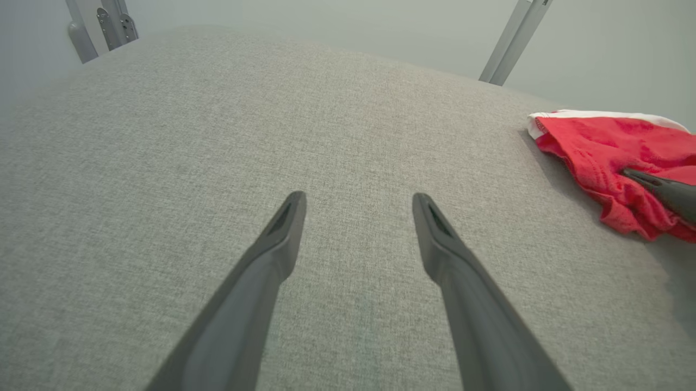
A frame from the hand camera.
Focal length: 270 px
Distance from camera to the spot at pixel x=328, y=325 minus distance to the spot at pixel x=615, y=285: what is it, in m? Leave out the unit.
-0.038
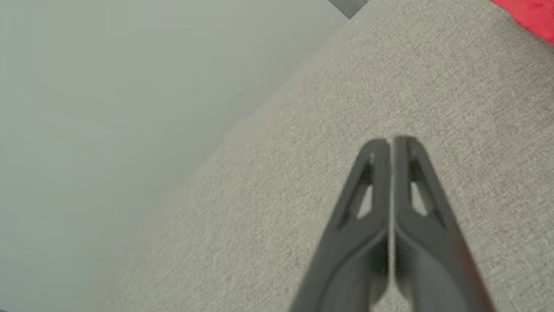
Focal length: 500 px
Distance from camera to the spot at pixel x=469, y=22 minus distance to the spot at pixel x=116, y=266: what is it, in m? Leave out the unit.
-0.278
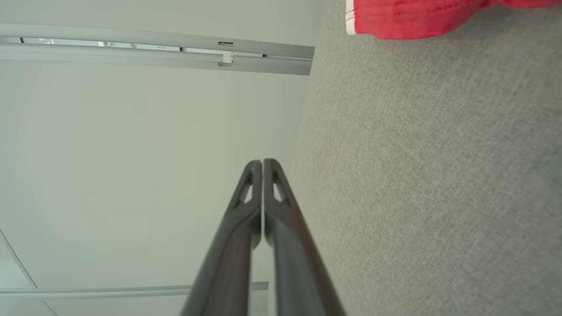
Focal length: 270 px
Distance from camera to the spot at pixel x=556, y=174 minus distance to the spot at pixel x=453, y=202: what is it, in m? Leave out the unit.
-0.044
